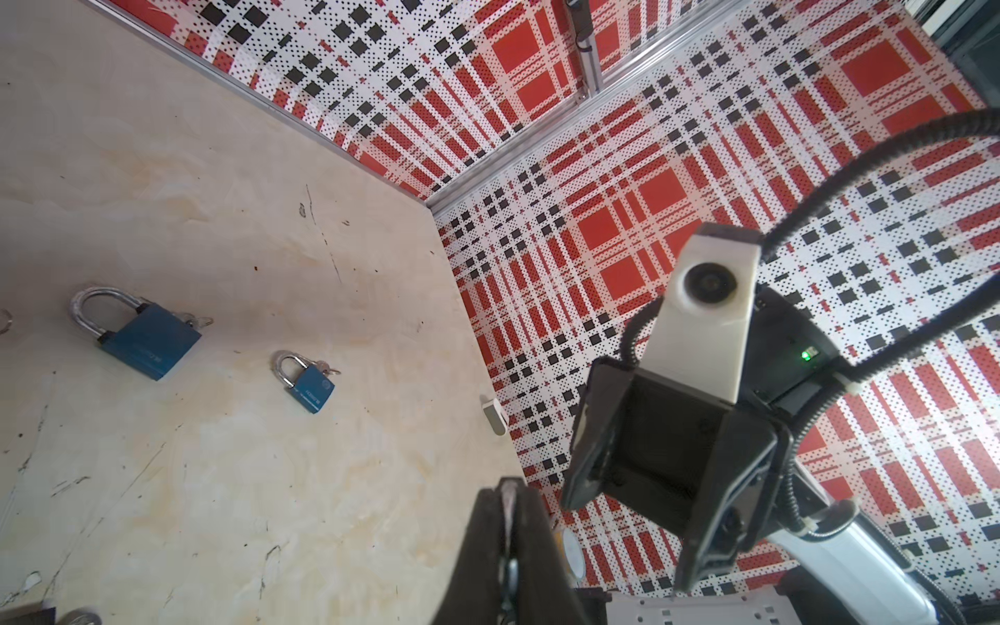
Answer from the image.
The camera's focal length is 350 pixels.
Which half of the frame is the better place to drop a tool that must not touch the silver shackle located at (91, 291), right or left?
right
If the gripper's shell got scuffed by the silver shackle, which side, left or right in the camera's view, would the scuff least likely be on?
right
